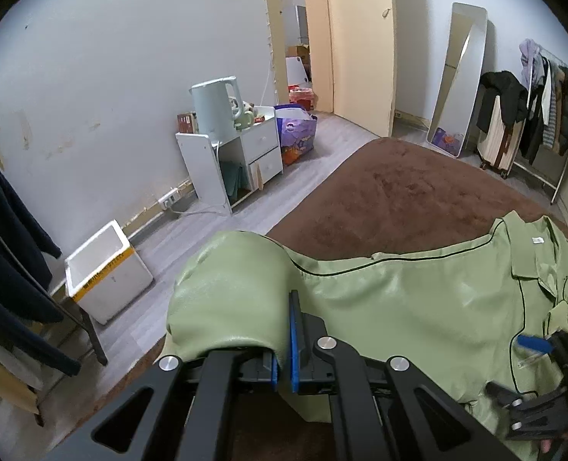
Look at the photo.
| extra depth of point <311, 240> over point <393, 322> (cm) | 9.3 |
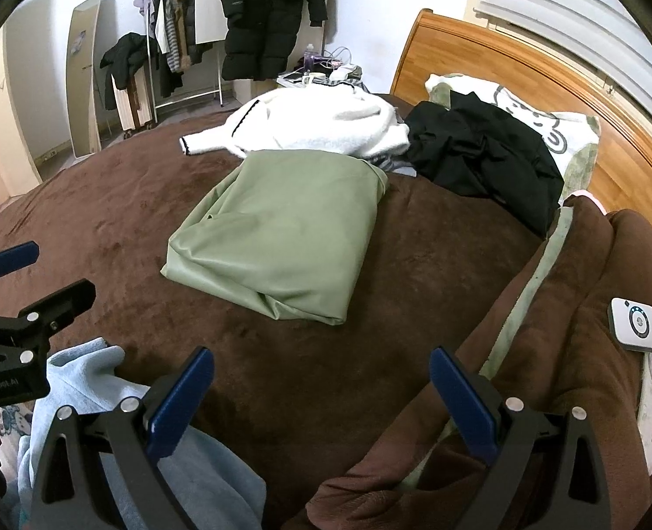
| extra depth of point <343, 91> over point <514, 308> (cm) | 23.7 |
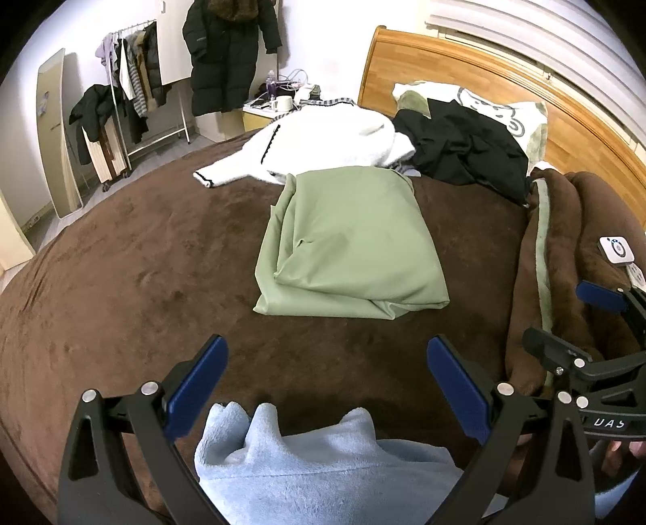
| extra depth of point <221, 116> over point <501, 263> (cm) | 96.1 |
